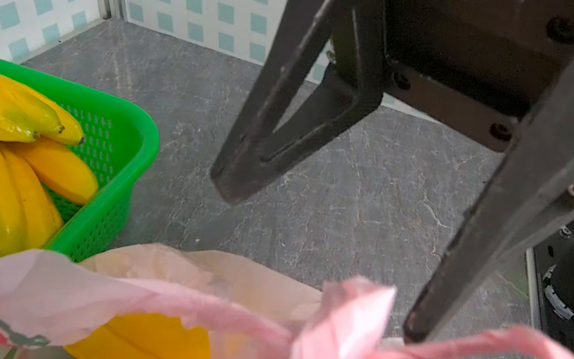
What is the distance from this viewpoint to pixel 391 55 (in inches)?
5.73

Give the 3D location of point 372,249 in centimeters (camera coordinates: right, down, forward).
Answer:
(9.5, 7.0, 46.0)

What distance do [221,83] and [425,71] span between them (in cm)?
55.6

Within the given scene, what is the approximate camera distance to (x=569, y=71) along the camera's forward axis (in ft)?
0.289

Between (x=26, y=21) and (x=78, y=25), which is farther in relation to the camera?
(x=78, y=25)

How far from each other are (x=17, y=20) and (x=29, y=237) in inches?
18.42

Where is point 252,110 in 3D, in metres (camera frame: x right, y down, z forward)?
(-0.008, -0.017, 0.115)

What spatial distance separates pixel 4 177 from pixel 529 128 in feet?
1.221

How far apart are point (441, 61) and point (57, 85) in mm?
408

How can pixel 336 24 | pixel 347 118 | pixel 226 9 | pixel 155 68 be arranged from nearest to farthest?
pixel 336 24 → pixel 347 118 → pixel 155 68 → pixel 226 9

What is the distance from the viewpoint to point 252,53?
78.2 centimetres

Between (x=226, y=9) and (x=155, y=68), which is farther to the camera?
(x=226, y=9)

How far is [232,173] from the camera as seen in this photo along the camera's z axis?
11.9 cm

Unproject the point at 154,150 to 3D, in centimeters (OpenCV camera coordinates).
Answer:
(-11.1, -2.4, 39.3)

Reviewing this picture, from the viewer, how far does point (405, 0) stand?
0.132 m

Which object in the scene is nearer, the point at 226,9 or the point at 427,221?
the point at 427,221

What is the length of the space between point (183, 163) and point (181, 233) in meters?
0.106

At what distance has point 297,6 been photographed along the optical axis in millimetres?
113

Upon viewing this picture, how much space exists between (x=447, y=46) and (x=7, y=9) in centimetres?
71.1

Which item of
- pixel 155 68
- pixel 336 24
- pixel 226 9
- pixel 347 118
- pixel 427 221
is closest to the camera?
pixel 336 24

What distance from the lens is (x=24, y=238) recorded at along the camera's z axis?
341mm

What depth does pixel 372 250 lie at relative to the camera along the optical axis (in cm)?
45.8

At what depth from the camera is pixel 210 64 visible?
705 millimetres
